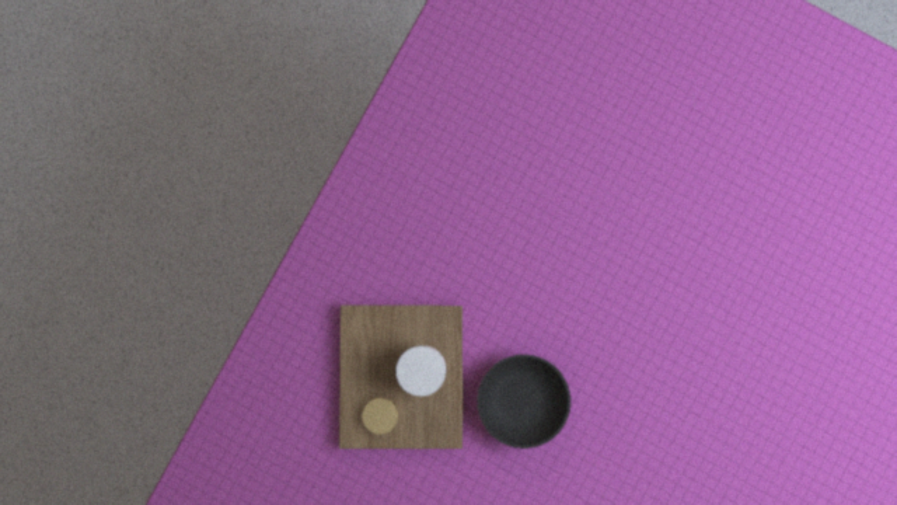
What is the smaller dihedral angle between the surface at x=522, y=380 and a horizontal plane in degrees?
3
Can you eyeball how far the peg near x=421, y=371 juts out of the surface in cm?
3.9
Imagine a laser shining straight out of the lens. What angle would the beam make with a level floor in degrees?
87
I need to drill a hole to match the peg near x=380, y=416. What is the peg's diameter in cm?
3.4
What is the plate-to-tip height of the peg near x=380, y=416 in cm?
0.6
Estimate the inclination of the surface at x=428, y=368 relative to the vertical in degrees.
90
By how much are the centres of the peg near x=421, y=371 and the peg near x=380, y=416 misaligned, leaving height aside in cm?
6.1
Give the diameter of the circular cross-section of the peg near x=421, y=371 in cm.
4.7
